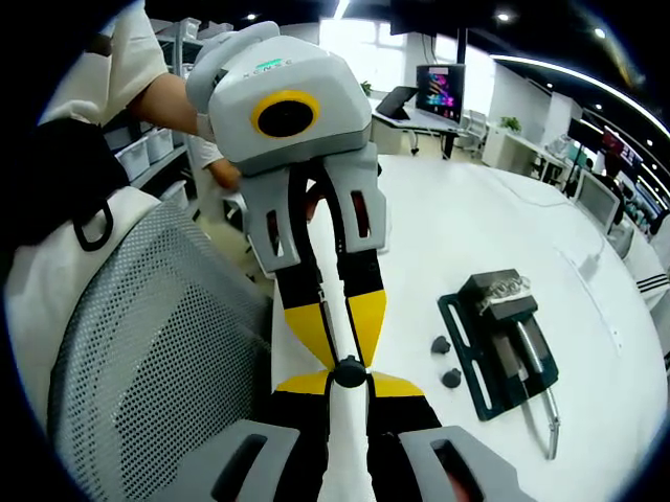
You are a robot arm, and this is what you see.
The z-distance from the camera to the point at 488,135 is 277.1cm.
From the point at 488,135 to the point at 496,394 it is 423.4cm.
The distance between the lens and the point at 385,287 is 25.2cm.
